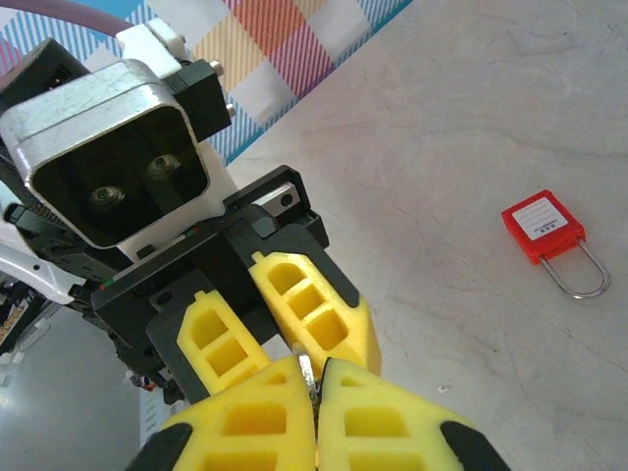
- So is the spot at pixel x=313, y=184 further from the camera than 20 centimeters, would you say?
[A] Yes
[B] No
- A
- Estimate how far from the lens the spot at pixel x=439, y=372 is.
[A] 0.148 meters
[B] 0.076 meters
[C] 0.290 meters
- C
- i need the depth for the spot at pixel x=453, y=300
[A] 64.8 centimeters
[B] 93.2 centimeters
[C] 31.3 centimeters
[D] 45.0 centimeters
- C
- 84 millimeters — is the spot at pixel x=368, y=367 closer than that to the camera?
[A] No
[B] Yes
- A
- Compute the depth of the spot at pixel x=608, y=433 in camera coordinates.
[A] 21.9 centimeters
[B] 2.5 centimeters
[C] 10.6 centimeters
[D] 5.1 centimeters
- A
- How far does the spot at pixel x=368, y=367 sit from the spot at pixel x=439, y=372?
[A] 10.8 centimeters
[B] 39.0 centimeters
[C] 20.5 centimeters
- C
